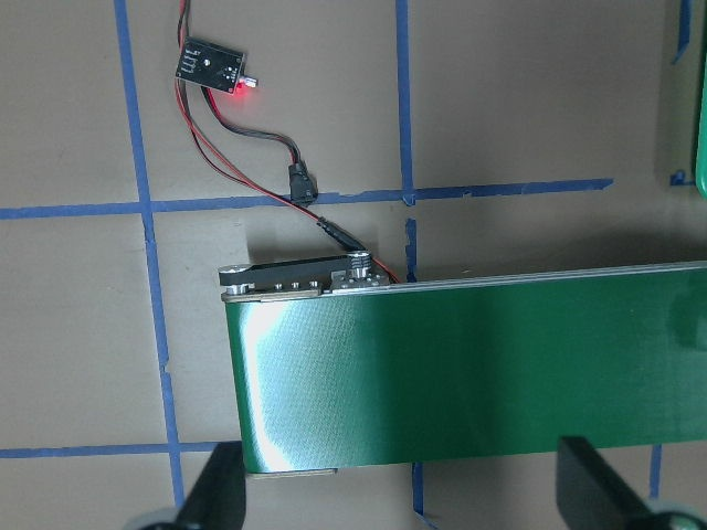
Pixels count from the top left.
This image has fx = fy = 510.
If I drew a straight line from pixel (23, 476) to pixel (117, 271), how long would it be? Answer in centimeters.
24.2 centimeters
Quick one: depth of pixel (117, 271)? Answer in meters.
0.479 meters
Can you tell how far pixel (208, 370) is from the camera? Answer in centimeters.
49.7 centimeters
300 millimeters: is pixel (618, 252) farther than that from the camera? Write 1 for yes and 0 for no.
1
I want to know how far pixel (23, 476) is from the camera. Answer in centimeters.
51.8 centimeters
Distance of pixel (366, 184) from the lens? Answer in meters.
0.464 meters
